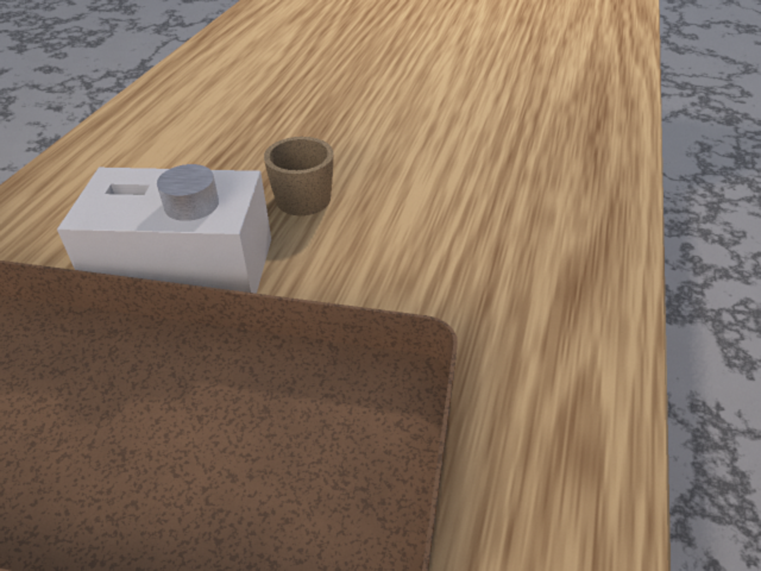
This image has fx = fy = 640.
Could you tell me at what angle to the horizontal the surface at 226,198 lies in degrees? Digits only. 0
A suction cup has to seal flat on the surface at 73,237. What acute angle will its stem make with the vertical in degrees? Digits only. 90
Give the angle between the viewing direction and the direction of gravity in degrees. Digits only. 47
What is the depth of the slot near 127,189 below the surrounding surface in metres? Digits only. 0.009
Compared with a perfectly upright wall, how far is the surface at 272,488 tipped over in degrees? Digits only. 90
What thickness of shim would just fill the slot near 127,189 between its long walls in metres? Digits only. 0.013
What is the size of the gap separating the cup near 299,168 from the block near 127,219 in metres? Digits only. 0.032
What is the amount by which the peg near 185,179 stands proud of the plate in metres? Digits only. 0.022
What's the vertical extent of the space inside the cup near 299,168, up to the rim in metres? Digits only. 0.043
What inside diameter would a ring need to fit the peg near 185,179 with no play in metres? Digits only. 0.039
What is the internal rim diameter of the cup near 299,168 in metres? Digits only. 0.050
